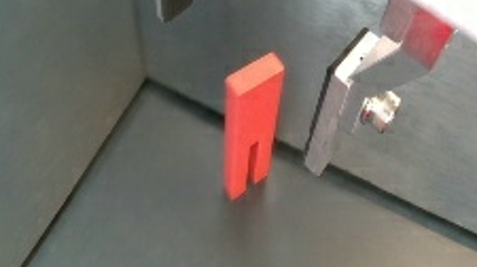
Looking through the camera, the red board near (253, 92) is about 22.4 centimeters away.
